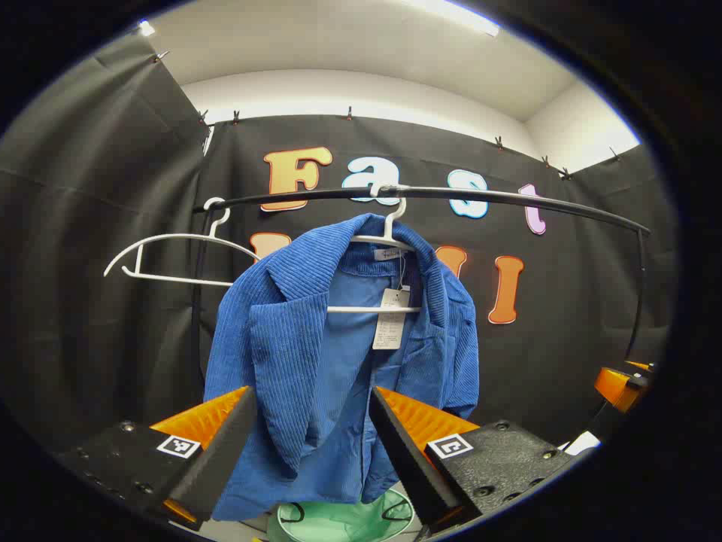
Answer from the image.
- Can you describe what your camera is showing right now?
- A blue corduroy jacket hangs on a white hanger from a black rail, beside an empty hanger, with colorful letters on a black backdrop behind and my gripper's jaws in front.
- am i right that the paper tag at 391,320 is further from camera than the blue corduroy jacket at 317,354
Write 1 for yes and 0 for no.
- 1
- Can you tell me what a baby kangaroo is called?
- A joey
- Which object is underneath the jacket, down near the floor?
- A light green basket or tub
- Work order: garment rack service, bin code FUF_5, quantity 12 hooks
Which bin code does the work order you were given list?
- FUF_5
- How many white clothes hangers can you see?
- Two
